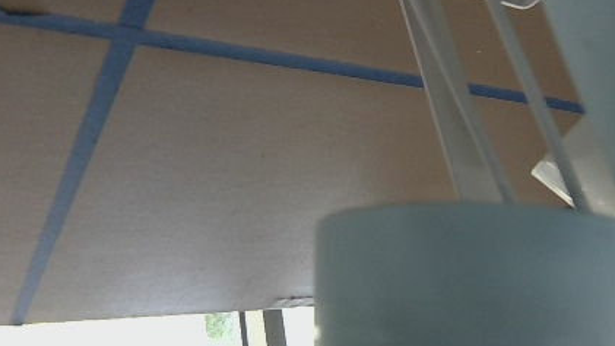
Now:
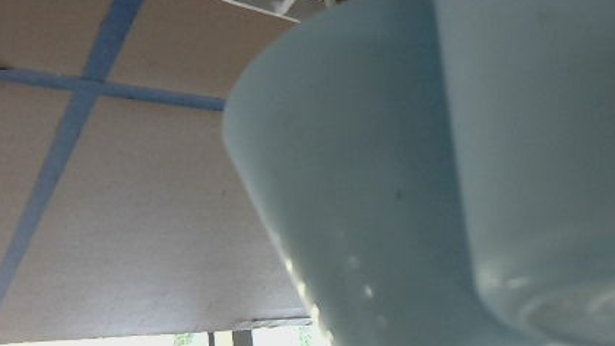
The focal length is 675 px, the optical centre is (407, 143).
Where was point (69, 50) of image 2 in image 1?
out of view
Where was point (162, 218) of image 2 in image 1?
[201, 184]
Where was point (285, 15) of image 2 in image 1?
out of view
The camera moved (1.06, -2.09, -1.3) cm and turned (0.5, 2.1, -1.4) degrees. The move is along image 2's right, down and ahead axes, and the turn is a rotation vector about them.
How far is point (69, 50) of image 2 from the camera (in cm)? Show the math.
In image 1: out of view, so can't triangulate
Depth ~ 26.2 cm
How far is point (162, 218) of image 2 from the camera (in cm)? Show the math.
In image 1: (201, 184)
Lens distortion: small
Corrected for the turn = (201, 184) rotated by (-0.5, -2.1, 1.4) degrees = (172, 185)
Shift in y = 185 - 218 = -33 px
Pixels from centre = 185 - 143 = 42 px
Depth = (focal length * move down - pixels from centre * move ahead) / shift = (675 * (-2.09) - 42 * (-1.3)) / (-33) = (-1410.75 - (-54.6)) / (-33) = -1356.15 / (-33) = 41.1 cm
